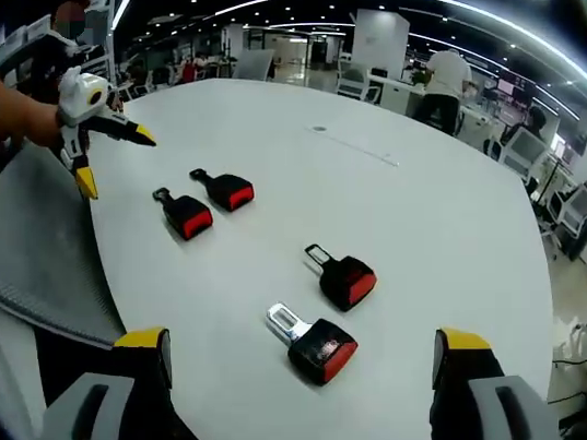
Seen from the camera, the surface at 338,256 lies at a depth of 0.30 m.
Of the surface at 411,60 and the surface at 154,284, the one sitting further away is the surface at 411,60.
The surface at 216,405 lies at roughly 0.14 m from the camera.
